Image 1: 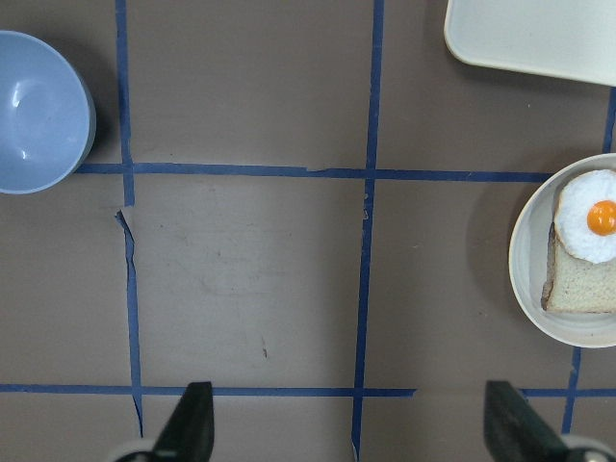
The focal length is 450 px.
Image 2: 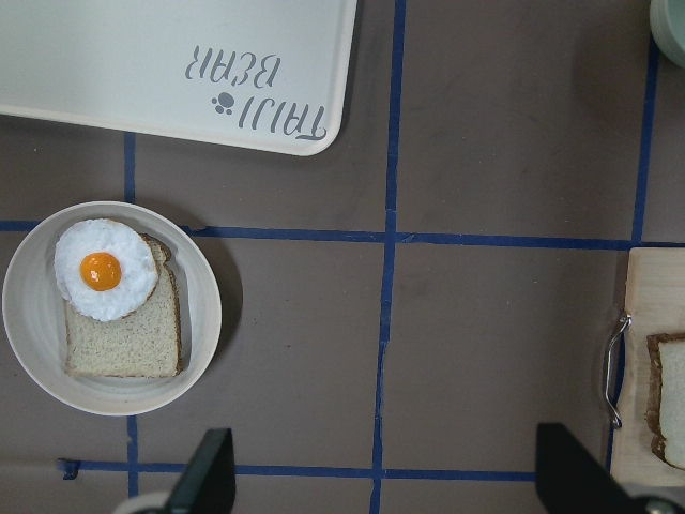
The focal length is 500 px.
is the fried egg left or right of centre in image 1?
right
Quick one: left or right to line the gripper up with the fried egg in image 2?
left
